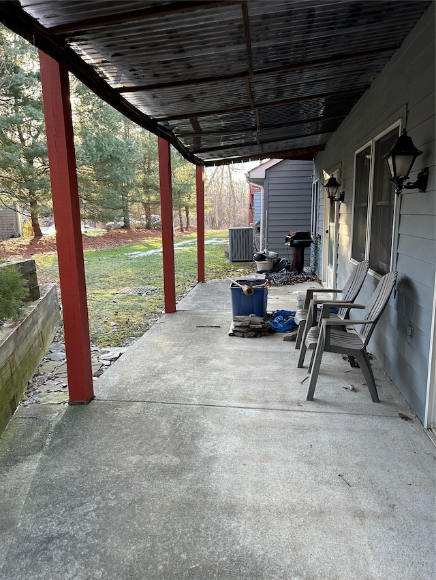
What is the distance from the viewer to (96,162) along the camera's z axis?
40.7 ft

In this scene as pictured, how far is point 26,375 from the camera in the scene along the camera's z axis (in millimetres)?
3486

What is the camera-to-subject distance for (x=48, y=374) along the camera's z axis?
3768 millimetres

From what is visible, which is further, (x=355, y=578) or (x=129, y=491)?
(x=129, y=491)

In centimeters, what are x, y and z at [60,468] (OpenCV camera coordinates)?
(-90, 102, 218)

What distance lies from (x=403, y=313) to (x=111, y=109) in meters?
12.9

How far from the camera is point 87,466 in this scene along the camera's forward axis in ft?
7.18

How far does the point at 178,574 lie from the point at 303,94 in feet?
13.2

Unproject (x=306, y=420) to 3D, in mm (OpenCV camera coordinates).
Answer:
(603, 893, 2615)

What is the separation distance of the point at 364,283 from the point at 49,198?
959 centimetres

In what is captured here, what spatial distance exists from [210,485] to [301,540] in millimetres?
541

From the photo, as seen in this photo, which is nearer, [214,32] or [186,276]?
[214,32]

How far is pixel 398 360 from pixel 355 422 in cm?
75

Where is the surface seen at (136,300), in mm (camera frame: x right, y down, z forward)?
(-1464, 184, 6887)

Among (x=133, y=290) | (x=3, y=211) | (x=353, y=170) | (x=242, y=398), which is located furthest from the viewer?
(x=3, y=211)

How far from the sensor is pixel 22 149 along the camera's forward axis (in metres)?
9.88

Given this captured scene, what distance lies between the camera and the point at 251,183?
10.7 metres

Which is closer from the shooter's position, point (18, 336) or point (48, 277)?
point (18, 336)

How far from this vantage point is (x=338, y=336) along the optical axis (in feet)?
10.3

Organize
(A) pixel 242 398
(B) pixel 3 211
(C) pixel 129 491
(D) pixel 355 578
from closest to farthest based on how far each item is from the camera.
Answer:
(D) pixel 355 578
(C) pixel 129 491
(A) pixel 242 398
(B) pixel 3 211

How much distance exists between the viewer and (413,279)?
266 cm

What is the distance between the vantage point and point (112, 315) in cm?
590

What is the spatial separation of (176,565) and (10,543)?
76 cm
